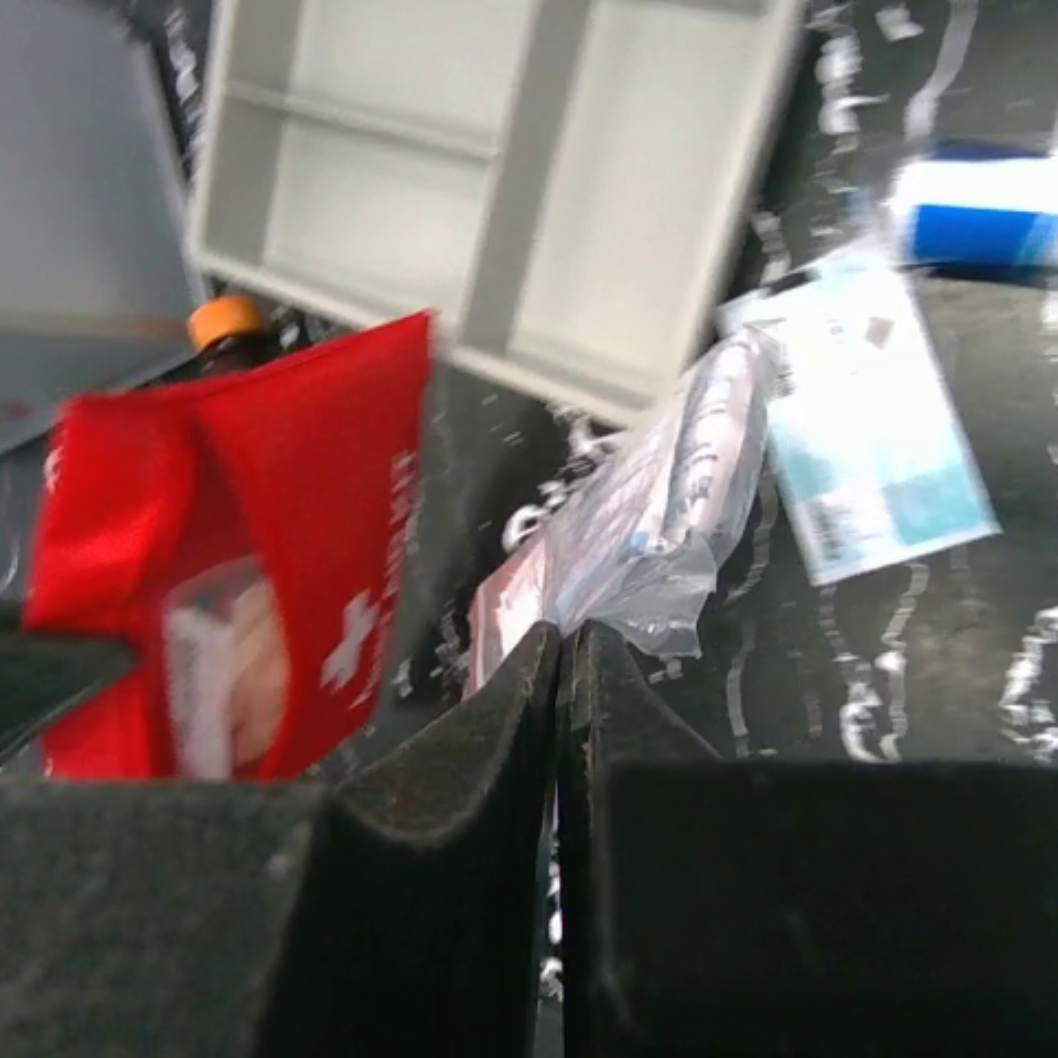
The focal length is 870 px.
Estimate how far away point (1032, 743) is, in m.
0.27
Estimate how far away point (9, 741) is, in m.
0.24
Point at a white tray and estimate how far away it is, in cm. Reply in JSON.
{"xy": [525, 166], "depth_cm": 30.4}
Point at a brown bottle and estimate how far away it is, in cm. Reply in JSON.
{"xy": [230, 331], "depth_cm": 36.8}
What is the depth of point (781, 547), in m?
0.30
